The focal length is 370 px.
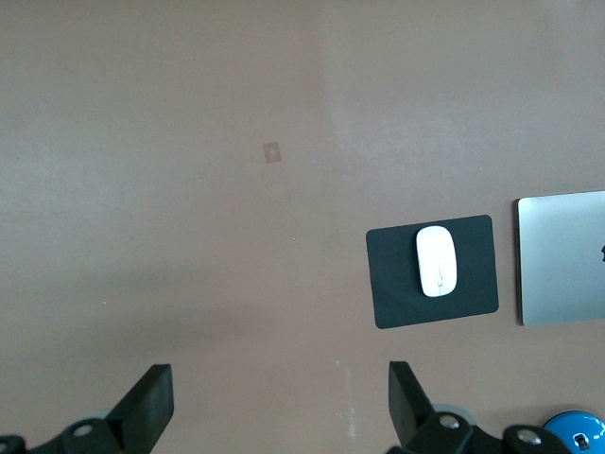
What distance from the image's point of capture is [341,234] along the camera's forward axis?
57.8 centimetres

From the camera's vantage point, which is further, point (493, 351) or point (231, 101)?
point (493, 351)

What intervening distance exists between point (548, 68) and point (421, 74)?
204 mm

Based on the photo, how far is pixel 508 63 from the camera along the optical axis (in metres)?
0.564

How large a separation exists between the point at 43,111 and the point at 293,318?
487mm

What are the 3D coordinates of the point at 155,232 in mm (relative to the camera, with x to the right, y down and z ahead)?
(-231, 2, 562)

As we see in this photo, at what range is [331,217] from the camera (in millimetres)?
574

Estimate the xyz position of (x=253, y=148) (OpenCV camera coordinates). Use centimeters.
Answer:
(-7.8, -12.6, 55.7)

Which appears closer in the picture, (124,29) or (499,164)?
(124,29)

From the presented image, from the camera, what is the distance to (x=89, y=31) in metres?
0.527

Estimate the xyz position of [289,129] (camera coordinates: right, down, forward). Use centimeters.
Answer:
(-2.4, -15.5, 55.7)

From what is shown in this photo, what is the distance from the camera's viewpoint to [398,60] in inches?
21.81

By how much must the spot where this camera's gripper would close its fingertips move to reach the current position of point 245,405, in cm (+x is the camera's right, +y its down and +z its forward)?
(-8.8, 22.3, 43.2)

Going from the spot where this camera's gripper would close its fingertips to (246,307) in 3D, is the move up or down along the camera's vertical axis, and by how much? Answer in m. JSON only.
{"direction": "down", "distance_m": 0.059}

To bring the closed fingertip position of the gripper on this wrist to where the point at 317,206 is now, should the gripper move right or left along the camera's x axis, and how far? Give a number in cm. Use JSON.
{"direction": "right", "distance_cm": 2.8}

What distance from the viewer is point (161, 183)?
1.821 feet

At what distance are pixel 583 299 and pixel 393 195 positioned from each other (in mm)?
368

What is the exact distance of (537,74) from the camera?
56.8 centimetres

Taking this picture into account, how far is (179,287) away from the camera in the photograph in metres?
0.572

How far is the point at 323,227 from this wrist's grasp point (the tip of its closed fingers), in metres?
0.418

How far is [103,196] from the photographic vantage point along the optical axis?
0.552 metres

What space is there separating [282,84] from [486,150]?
1.101 ft

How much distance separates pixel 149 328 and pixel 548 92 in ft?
2.399

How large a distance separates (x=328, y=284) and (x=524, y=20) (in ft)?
1.662
